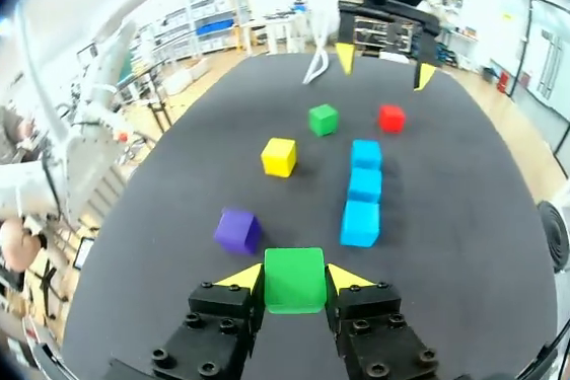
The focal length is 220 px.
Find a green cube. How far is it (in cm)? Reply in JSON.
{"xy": [324, 116], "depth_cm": 27.8}
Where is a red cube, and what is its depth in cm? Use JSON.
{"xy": [392, 116], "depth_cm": 27.9}
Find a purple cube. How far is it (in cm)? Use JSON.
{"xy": [238, 231], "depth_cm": 17.5}
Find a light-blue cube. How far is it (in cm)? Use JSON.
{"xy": [360, 226], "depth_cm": 17.3}
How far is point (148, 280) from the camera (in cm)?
17.1
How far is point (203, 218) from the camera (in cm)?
21.9
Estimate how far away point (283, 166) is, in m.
0.239
